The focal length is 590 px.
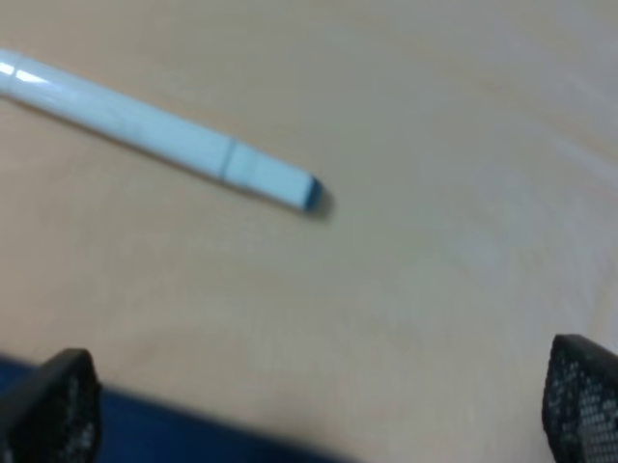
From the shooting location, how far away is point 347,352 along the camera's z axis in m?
0.236

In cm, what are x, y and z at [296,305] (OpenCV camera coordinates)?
(-0.6, 2.9, 23.4)

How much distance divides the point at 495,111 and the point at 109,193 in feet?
0.525

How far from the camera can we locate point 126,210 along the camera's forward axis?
228mm

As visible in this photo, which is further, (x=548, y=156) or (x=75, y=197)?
(x=548, y=156)

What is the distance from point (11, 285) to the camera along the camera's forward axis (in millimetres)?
222

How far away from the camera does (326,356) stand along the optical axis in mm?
235

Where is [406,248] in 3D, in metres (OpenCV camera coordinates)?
(0.039, 0.007, 0.240)

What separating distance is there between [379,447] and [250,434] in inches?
2.10

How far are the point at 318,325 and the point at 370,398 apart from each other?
3.6 cm

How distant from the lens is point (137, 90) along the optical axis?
23.1 cm

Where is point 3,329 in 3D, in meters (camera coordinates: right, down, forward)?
(-0.114, 0.036, 0.221)

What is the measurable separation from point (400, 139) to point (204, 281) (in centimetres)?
9.8

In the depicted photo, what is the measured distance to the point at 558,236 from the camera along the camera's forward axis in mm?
248

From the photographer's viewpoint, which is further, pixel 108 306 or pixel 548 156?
pixel 548 156

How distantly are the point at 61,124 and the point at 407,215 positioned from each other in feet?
0.460

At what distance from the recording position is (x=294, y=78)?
23.9cm

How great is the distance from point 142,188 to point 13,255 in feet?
0.175

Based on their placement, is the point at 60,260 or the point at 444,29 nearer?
the point at 60,260

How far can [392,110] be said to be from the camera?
243mm

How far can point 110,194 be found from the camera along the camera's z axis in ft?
0.748
